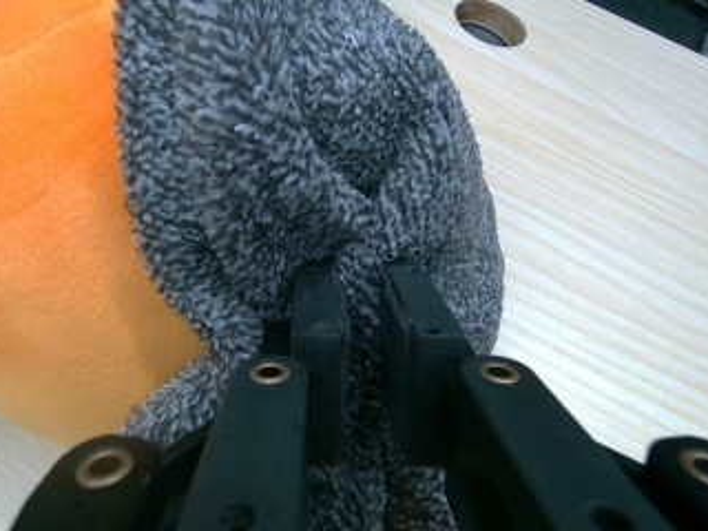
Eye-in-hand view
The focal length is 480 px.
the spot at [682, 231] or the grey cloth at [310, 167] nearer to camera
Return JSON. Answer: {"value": "grey cloth at [310, 167]"}
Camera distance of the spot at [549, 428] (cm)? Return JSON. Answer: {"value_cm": 5.9}
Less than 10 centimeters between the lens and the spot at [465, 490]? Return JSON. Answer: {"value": true}
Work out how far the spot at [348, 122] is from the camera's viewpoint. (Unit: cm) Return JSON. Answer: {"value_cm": 9.2}
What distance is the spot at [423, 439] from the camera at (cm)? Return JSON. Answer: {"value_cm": 7.8}
